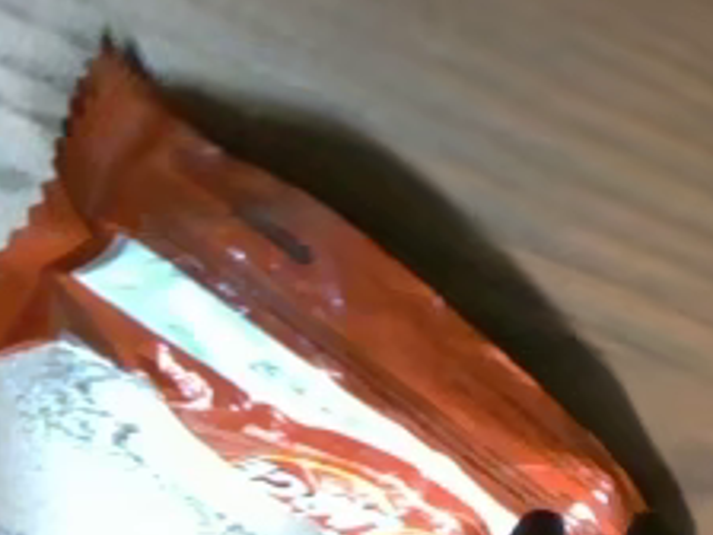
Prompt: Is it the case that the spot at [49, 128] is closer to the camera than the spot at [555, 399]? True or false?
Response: true

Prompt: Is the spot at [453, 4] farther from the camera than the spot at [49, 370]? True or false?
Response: false

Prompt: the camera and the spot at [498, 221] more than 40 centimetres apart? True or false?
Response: false

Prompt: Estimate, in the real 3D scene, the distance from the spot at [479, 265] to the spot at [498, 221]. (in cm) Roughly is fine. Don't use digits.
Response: one centimetre

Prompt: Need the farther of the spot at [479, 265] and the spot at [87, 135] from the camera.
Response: the spot at [479, 265]

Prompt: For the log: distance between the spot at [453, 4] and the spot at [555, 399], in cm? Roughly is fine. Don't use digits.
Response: eight centimetres

